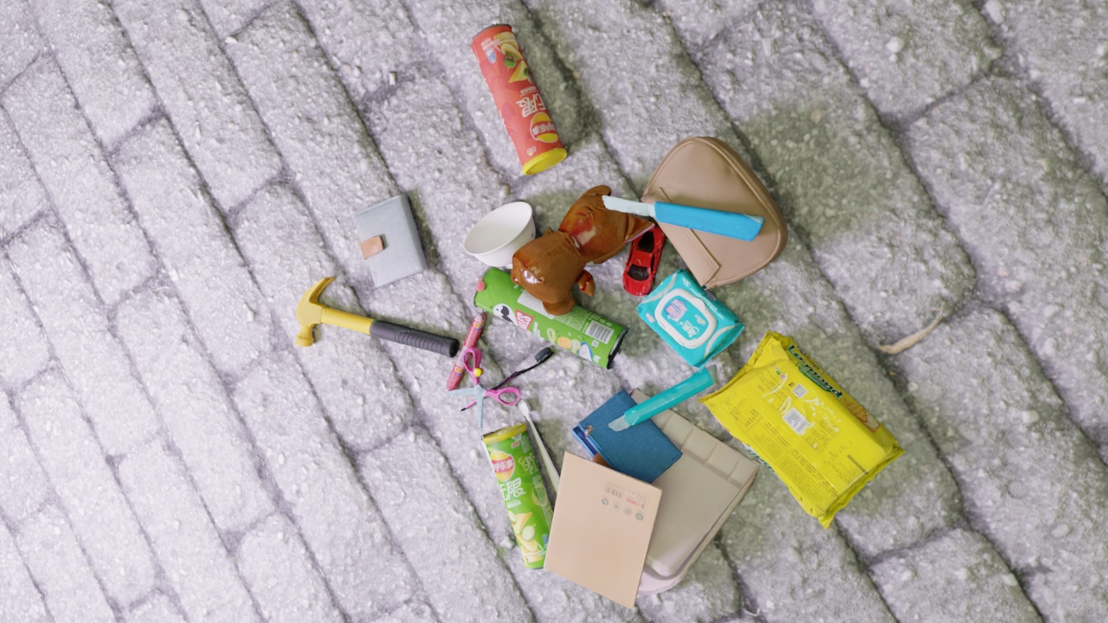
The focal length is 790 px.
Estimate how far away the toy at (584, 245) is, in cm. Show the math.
Edges: (610, 187), (518, 285)
Physical size across the view ≈ 19.2 cm
Size in the image = √((610 - 518)² + (285 - 187)²) = 134 px
Distance from the camera = focal length · physical size / size in the image = 790 · 19.2 / 134 = 113.2 cm
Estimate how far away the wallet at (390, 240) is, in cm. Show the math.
Edges: (377, 203), (403, 278)
Physical size across the view ≈ 12.9 cm
Size in the image = √((403 - 377)² + (278 - 203)²) = 79 px
Distance from the camera = focal length · physical size / size in the image = 790 · 12.9 / 79 = 129.0 cm
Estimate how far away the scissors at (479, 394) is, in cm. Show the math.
Edges: (464, 346), (514, 405)
Physical size across the view ≈ 12.3 cm
Size in the image = √((514 - 464)² + (405 - 346)²) = 77 px
Distance from the camera = focal length · physical size / size in the image = 790 · 12.3 / 77 = 126.2 cm
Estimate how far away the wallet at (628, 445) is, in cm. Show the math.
Edges: (596, 408), (658, 478)
Physical size across the view ≈ 13.4 cm
Size in the image = √((658 - 596)² + (478 - 408)²) = 94 px
Distance from the camera = focal length · physical size / size in the image = 790 · 13.4 / 94 = 112.6 cm
